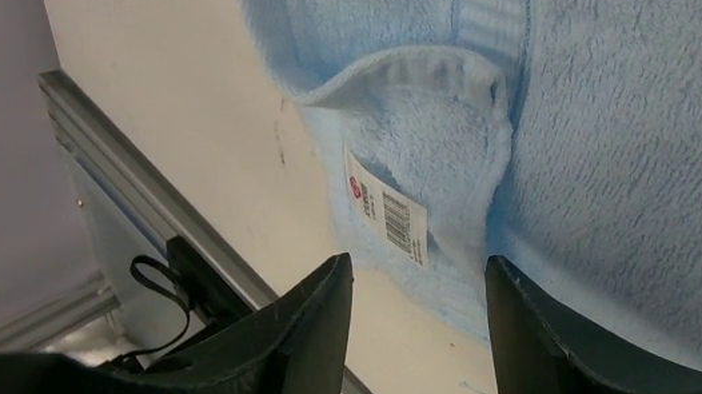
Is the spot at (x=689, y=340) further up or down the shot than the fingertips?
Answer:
Down.
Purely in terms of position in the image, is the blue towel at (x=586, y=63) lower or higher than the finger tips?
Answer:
Higher.
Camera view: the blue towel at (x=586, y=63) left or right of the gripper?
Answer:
Right.
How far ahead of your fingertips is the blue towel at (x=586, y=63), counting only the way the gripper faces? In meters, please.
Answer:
Approx. 0.03 meters.
